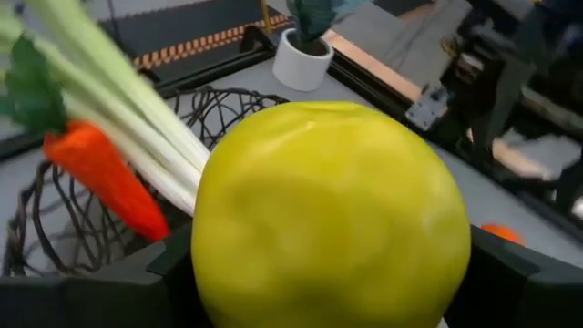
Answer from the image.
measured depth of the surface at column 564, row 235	513 mm.
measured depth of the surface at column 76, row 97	220 mm.
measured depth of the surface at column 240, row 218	63 mm.
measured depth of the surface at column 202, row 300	68 mm.
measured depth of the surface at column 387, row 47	2803 mm.
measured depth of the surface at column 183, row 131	276 mm.
